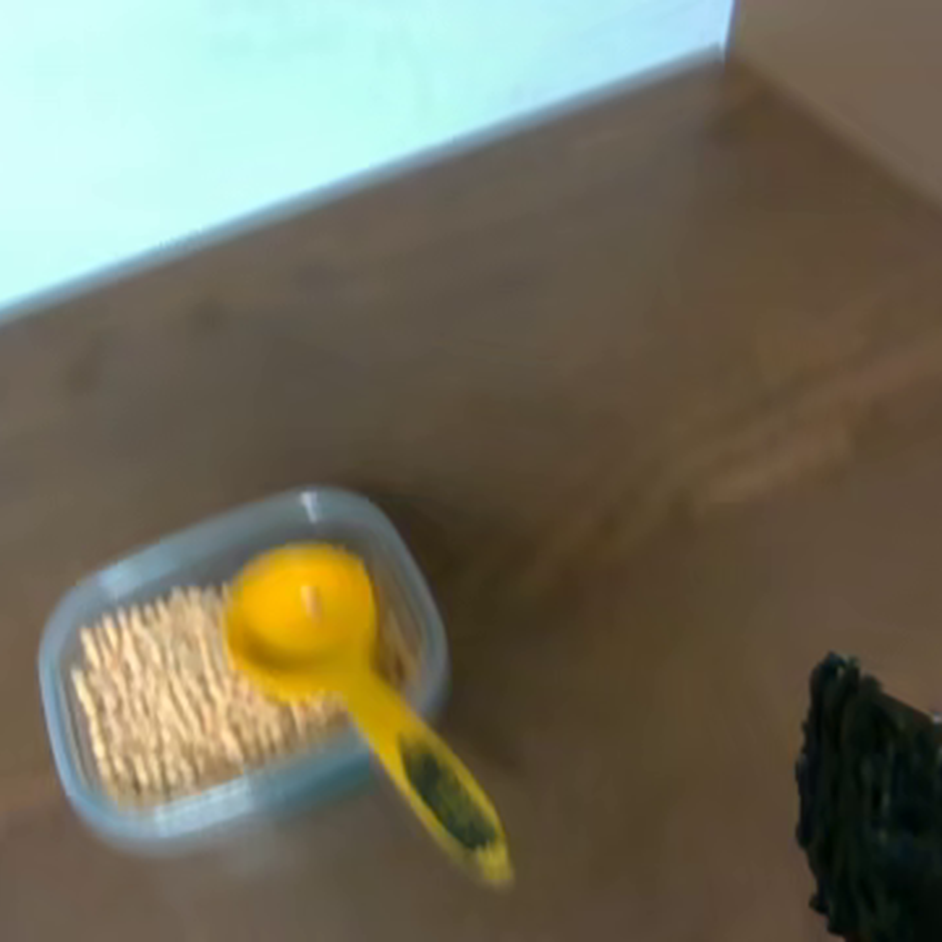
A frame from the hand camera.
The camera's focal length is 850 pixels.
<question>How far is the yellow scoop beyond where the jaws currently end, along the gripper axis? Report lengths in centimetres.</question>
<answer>22.2</answer>
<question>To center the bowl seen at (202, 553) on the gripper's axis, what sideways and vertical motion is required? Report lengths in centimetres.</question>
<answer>left: 7.2, down: 12.0</answer>
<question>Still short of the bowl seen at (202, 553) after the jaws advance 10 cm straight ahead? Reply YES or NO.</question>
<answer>YES</answer>
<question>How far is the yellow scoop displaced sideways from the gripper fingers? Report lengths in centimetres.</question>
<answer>left: 2.6</answer>
